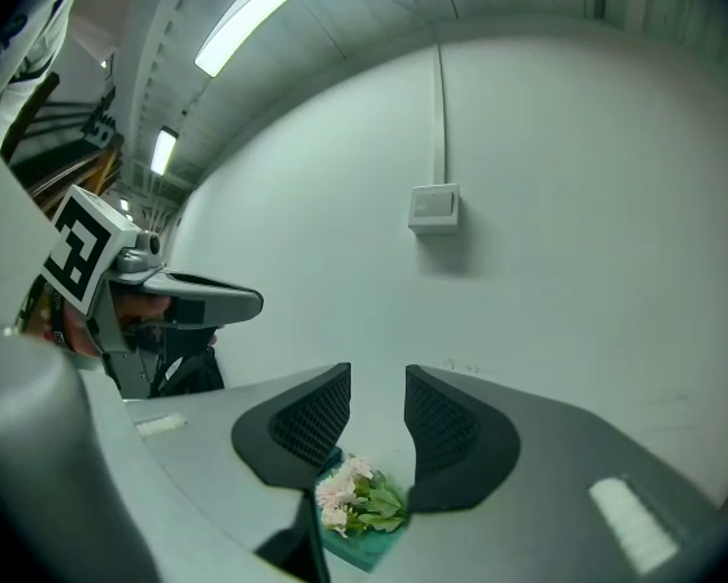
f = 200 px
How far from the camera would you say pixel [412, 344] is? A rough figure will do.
About 33 centimeters.
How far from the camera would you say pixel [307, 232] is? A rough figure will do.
About 52 centimeters.
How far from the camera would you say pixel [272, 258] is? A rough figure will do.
About 60 centimeters.
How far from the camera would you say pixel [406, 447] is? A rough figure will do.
About 31 centimeters.
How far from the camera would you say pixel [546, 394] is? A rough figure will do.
About 21 centimeters.
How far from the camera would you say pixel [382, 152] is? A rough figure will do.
About 43 centimeters.
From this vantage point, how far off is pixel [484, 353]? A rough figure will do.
Its depth is about 27 centimeters.
